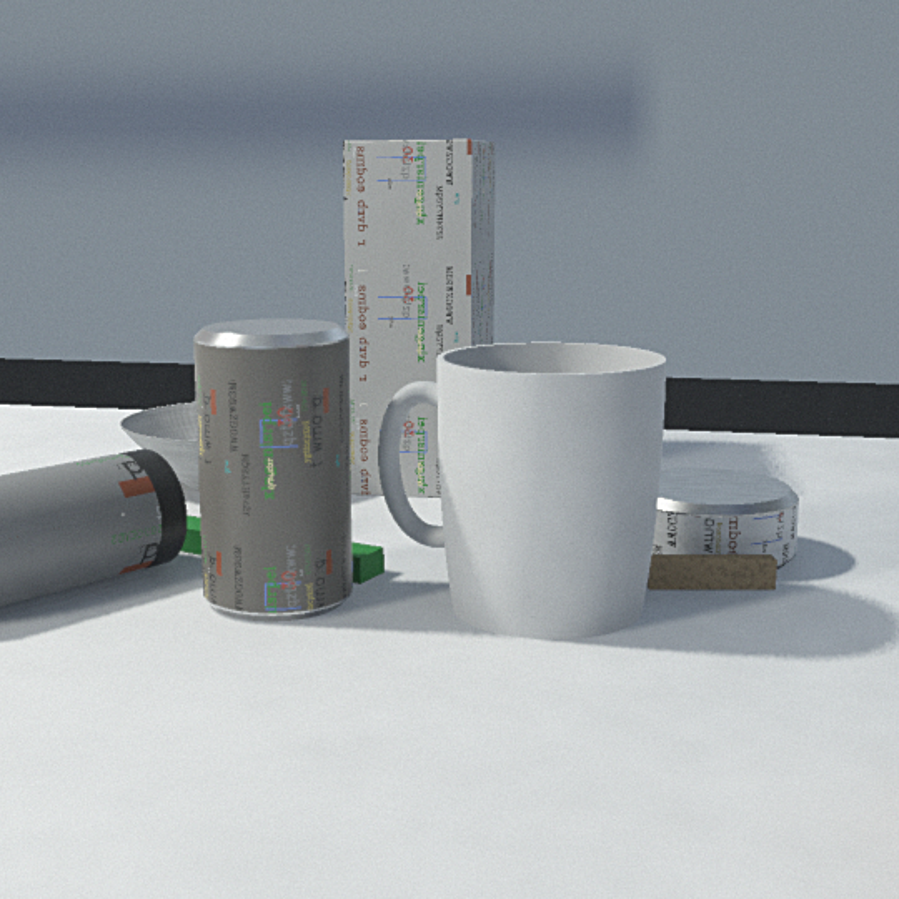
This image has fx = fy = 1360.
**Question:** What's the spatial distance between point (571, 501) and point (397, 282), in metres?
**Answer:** ~0.264 meters

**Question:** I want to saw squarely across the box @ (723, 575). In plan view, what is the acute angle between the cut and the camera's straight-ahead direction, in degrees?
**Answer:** ~1 degree

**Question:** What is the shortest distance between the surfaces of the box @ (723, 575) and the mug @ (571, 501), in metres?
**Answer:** ~0.011 meters

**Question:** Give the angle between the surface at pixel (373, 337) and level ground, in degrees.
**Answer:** ~90 degrees

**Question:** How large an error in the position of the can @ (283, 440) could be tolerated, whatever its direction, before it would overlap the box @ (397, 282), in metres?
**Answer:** ~0.162 meters

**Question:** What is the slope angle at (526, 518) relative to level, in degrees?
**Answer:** ~87 degrees

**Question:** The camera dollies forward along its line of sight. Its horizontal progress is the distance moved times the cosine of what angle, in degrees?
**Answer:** ~12 degrees

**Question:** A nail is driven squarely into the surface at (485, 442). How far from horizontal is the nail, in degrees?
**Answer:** ~1 degree

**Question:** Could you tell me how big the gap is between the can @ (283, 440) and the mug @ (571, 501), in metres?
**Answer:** ~0.016 meters

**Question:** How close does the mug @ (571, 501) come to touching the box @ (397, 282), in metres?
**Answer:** ~0.148 meters

